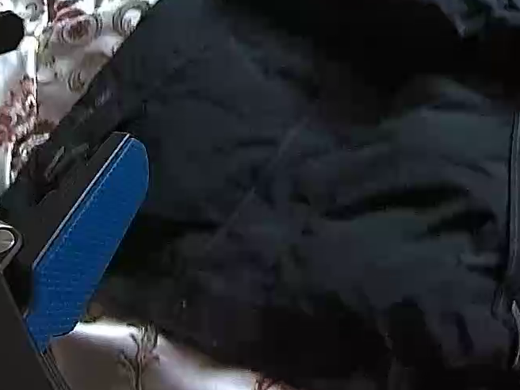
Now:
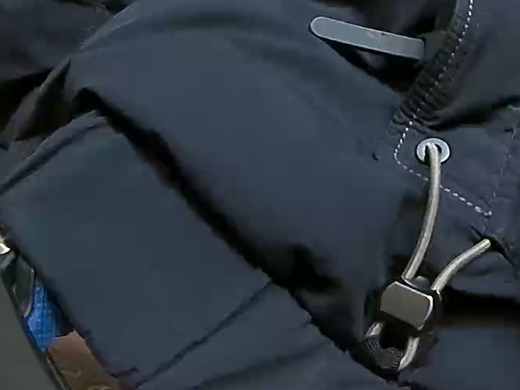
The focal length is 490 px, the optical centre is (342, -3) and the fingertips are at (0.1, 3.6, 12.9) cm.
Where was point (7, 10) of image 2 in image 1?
[188, 175]
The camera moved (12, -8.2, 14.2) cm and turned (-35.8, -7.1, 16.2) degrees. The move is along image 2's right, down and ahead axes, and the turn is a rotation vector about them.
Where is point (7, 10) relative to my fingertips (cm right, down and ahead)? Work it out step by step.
In image 1: (188, 175)
Lens distortion: too large to triangulate
Depth by eye ≈ 25.1 cm
Right of the camera ≈ -20.8 cm
Down from the camera ≈ 0.8 cm
Offset = (right, down, depth) − fingertips = (-20.8, 0.8, 25.1) − (0.1, 3.6, 12.9) = (-20.9, -2.8, 12.2) cm
Is that point where the fingertips would close? no
